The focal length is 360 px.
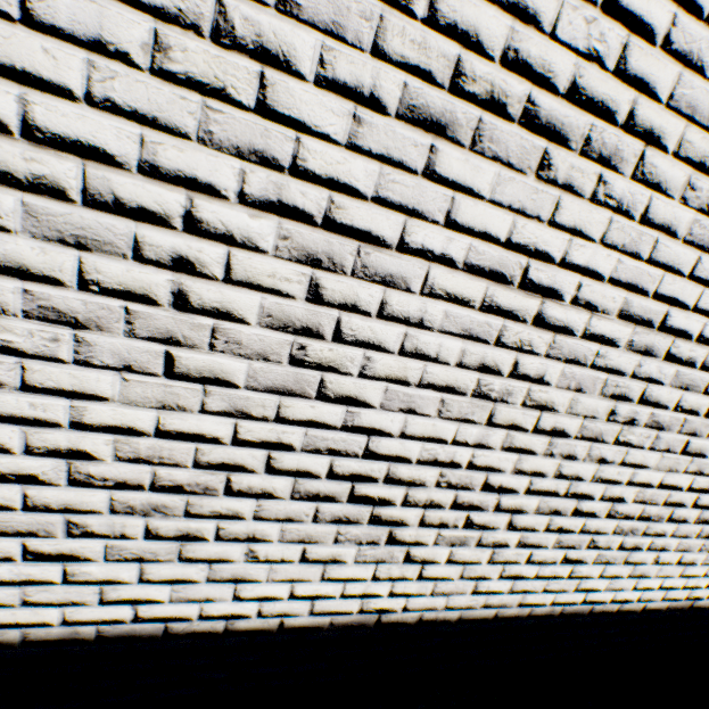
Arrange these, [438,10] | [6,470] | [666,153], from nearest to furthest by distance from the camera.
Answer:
[438,10]
[6,470]
[666,153]

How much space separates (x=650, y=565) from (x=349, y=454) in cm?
233

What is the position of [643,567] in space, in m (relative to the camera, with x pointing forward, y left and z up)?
(2.35, -1.87, -1.37)

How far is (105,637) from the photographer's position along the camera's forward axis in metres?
1.54

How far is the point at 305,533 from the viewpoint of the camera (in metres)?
1.58

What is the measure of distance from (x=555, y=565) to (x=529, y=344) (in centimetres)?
148

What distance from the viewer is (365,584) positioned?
1.79m

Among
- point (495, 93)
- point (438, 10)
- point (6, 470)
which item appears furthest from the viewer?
point (6, 470)

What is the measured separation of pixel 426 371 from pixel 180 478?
39.4 inches

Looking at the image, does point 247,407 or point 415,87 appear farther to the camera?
point 247,407

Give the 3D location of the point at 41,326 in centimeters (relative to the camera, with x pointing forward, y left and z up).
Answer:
(105, 90, 8)

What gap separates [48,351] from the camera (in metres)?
1.08

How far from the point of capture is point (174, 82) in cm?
92

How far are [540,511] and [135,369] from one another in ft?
6.46

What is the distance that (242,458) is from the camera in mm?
1367

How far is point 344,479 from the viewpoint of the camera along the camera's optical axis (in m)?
1.52

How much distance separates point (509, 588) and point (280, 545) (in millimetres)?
1414

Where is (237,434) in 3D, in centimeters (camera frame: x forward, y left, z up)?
(132, 43, -29)

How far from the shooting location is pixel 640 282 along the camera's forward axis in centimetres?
149

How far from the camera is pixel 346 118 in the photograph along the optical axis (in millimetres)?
1033

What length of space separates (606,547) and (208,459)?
2.32 metres

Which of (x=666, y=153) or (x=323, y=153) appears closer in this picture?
(x=323, y=153)

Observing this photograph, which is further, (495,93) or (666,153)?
(666,153)
